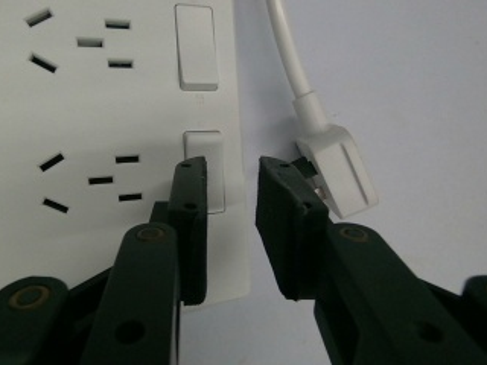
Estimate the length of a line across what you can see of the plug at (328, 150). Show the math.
Real size ≈ 5.1 cm
Edges: (305, 94), (354, 212)
Size in pixels = √((354 - 305)² + (212 - 94)²) = 128 px
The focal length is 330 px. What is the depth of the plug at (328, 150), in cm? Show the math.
Distance from the camera = focal length × real size / size in pixels = 330 × 5.1 / 128 = 13.1 cm
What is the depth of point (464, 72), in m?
0.192
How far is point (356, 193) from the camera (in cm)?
12.8
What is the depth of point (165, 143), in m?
0.113
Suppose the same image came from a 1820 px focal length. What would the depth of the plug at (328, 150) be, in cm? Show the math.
Distance from the camera = focal length × real size / size in pixels = 1820 × 5.1 / 128 = 72.5 cm
